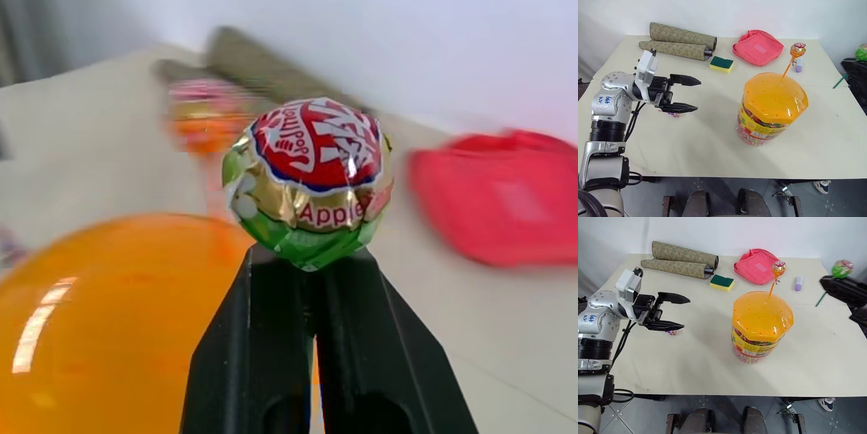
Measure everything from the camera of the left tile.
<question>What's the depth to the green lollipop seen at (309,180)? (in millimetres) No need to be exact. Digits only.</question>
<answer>68</answer>
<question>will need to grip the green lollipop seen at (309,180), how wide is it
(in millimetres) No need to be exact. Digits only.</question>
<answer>26</answer>
